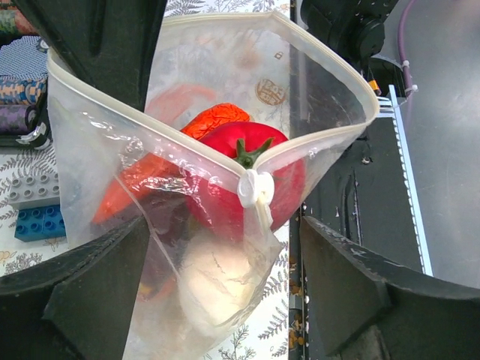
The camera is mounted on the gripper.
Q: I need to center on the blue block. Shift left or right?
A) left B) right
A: A
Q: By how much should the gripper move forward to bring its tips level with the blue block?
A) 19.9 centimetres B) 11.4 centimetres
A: B
